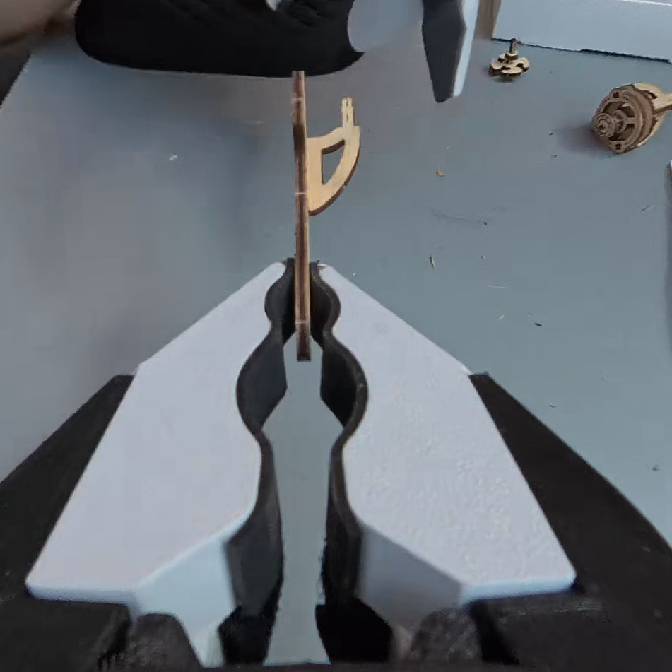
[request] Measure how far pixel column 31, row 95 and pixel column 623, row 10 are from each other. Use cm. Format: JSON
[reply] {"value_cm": 35.0}
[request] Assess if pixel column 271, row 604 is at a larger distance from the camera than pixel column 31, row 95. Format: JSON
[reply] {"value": false}
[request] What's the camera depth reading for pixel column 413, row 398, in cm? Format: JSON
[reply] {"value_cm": 9.2}
